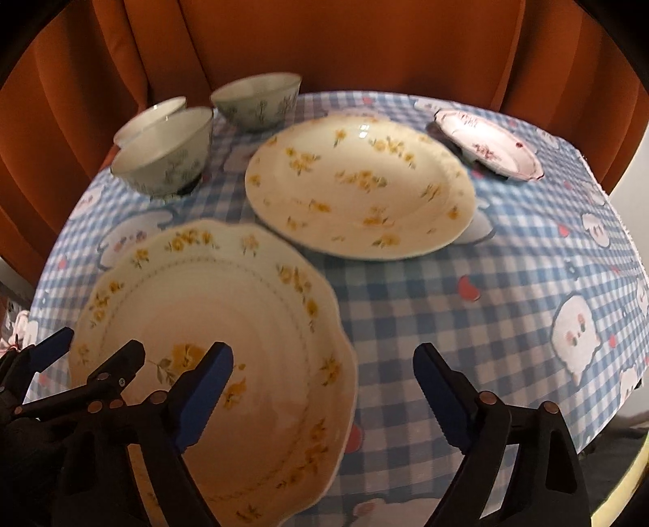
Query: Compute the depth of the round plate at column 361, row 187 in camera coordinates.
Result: 22.4 cm
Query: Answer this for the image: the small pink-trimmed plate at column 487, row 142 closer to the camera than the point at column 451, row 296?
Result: No
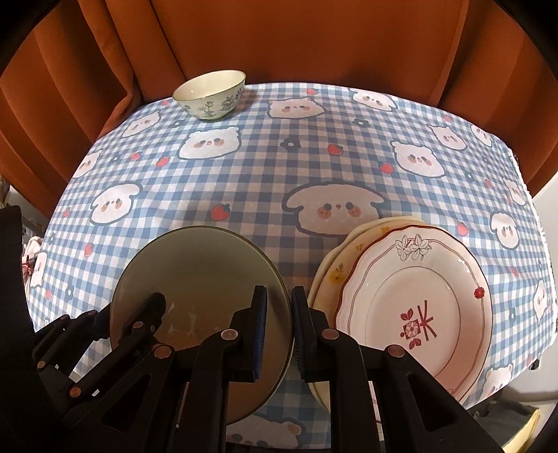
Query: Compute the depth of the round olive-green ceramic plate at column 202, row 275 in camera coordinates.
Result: 13.5 cm
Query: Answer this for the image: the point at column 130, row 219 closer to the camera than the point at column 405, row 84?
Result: Yes
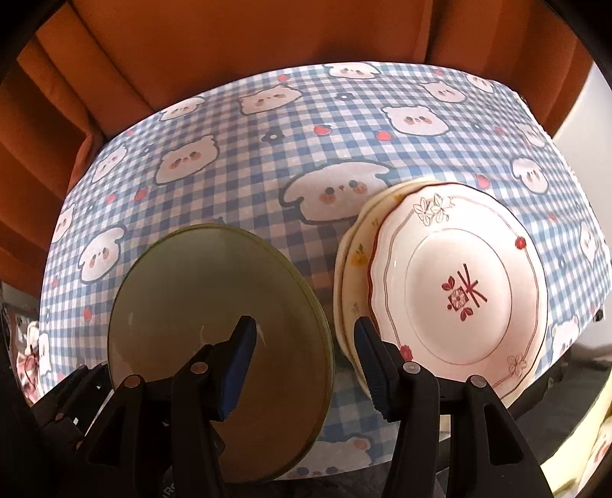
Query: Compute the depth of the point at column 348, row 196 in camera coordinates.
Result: 23.0 cm
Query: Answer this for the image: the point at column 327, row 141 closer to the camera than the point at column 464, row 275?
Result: No
